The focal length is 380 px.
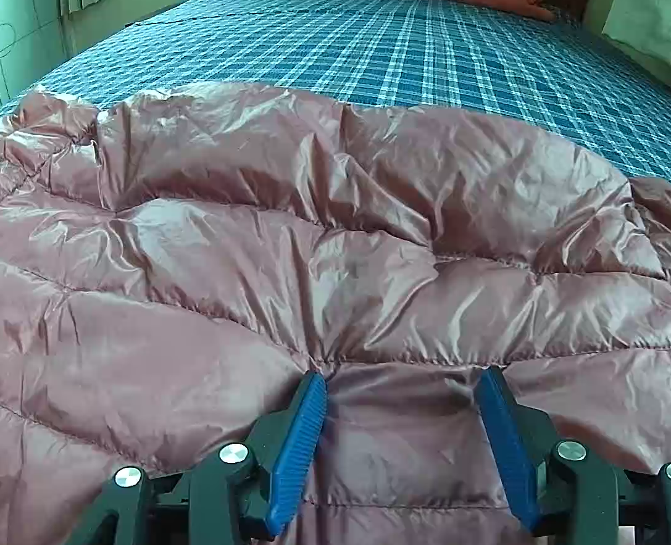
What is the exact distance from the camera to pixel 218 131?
7.26 inches

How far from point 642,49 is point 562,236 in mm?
750

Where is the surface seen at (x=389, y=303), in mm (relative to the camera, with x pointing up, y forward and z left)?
(-11, 139, -20)

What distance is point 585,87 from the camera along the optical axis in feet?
1.396

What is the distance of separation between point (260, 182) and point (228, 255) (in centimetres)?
4.2

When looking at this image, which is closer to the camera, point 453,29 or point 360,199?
point 360,199

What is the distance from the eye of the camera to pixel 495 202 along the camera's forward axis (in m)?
0.163

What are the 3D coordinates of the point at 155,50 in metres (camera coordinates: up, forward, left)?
(0.360, 0.500, 0.315)

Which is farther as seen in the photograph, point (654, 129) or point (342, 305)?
point (654, 129)

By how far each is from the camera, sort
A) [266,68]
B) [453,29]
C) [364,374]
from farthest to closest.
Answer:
[453,29] → [266,68] → [364,374]

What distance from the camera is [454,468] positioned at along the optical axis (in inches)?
3.93

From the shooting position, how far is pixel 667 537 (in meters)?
0.035

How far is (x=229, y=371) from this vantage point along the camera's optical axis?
0.395ft

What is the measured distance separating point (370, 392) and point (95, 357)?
0.332ft

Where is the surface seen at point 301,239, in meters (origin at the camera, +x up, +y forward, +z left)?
(0.014, 0.159, 0.014)

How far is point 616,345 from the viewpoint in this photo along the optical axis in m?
0.116

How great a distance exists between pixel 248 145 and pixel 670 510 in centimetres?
20.5

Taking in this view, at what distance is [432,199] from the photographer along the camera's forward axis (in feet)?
0.548

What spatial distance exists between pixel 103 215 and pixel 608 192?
27.6 cm

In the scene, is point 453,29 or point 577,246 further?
point 453,29

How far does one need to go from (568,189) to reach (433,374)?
0.126 meters

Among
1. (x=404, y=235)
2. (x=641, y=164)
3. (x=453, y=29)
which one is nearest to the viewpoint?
(x=404, y=235)

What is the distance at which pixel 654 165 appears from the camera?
0.290 meters
